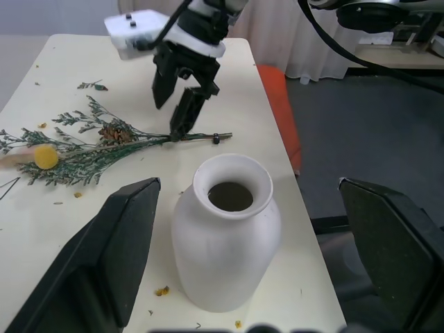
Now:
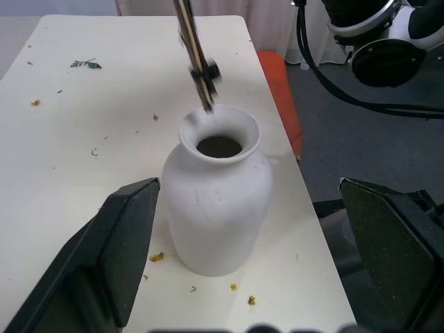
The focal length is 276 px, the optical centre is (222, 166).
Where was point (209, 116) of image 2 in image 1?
[221, 165]
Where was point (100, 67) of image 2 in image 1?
[106, 89]
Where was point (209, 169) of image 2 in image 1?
[221, 221]
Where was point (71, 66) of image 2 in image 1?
[78, 87]
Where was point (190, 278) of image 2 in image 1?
[195, 314]
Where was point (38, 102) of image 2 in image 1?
[45, 125]
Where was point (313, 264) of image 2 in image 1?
[317, 301]
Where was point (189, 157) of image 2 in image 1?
[201, 210]
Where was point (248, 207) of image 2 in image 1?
[257, 255]
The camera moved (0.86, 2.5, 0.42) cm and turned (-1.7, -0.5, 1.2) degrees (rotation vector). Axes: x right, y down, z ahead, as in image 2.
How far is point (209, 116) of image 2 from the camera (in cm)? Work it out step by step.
Match in image 1: (221, 165)
Lens distortion: small
With the camera's turn undone = (221, 165) rotated by (1.7, 0.5, -1.2) degrees = (223, 157)
Shift in y = 157 - 116 = 41 px
Pixels from centre = 157 - 166 = -9 px
Depth = (focal length * move down - pixels from centre * move ahead) / shift = (276 * 2.5 - (-9) * 0.42) / 41 = (690 - (-3.78)) / 41 = 693.78 / 41 = 16.9 cm
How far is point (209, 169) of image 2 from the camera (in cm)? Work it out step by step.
Match in image 1: (221, 221)
Lens distortion: small
With the camera's turn undone = (221, 221) rotated by (1.7, 0.5, -1.2) degrees = (224, 213)
Shift in y = 213 - 169 = 44 px
Pixels from centre = 213 - 166 = 47 px
Depth = (focal length * move down - pixels from centre * move ahead) / shift = (276 * 2.5 - 47 * 0.42) / 44 = (690 - 19.74) / 44 = 670.26 / 44 = 15.2 cm
